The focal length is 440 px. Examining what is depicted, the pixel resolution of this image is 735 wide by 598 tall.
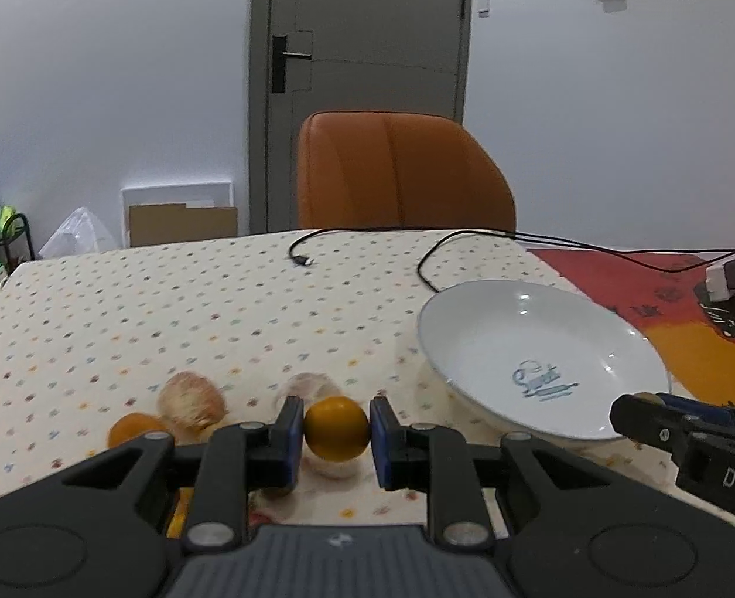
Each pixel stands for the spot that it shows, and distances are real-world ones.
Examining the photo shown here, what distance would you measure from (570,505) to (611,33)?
4.029 feet

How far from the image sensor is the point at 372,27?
1.45m

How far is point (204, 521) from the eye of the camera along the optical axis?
0.06 m

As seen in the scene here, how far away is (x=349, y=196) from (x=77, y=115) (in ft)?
4.47

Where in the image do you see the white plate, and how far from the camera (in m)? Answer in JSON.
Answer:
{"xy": [467, 311], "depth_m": 0.362}

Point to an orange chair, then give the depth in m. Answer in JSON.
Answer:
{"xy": [403, 170], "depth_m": 0.759}

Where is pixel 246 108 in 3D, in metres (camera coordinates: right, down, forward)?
(-0.444, -0.719, 1.486)

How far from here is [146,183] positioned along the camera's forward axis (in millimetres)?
1500

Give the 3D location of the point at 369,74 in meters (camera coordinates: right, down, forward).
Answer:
(0.017, -0.870, 1.536)

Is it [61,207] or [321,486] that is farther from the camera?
[61,207]

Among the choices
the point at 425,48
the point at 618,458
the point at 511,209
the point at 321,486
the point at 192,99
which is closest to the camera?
the point at 321,486

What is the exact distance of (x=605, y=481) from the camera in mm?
73

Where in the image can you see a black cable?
(361, 228)

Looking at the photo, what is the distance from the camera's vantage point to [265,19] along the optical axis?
1.34m

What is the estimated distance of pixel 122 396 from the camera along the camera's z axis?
268 mm

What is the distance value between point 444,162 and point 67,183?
1.47m

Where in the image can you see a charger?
(731, 279)

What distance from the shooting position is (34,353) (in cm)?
29.2

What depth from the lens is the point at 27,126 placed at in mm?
1229

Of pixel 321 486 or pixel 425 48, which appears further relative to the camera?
pixel 425 48

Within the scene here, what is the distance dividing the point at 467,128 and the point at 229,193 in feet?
3.27

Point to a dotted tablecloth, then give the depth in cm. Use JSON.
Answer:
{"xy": [139, 311], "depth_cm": 36.8}
